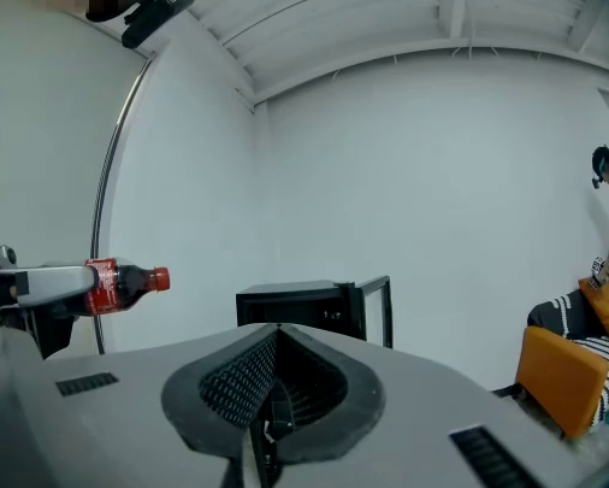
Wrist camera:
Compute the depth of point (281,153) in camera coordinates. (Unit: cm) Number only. 140.1
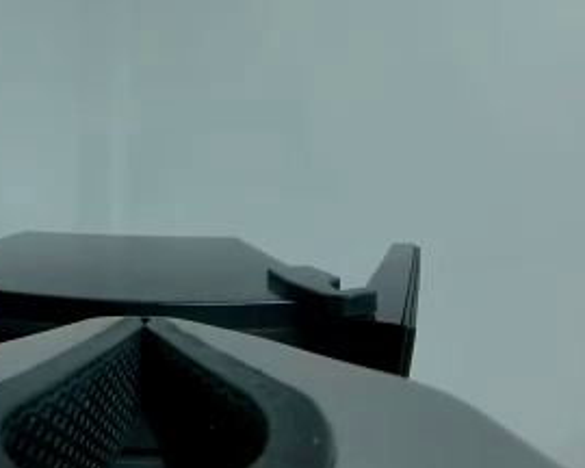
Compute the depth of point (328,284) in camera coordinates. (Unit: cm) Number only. 22.6
